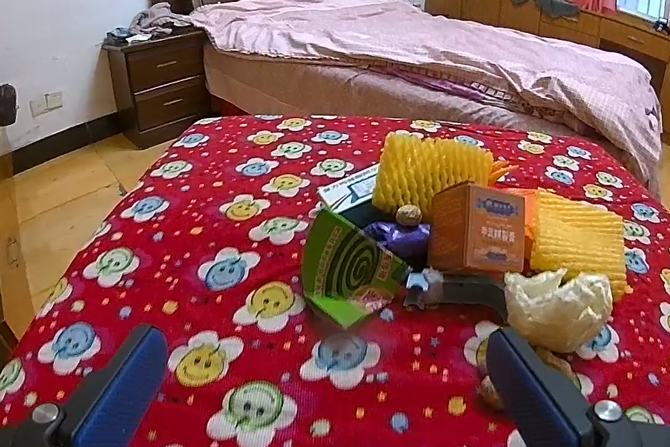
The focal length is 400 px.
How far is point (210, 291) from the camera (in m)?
0.24
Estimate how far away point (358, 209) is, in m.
0.27
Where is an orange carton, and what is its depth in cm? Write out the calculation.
Pixel: (480, 231)
Endpoints: (474, 274), (480, 186)
Span in the image = √((480 - 474)² + (274 - 186)²) = 88 px
Actual span ≈ 4.9 cm
Depth = focal length × actual span / span in the image = 400 × 4.9 / 88 = 22.3 cm
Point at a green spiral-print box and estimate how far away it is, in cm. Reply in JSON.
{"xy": [344, 270], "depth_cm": 23.5}
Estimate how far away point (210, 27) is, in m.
1.69
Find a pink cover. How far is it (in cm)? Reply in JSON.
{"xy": [431, 60], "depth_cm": 105.2}
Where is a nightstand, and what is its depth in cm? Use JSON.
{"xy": [158, 86], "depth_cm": 165.3}
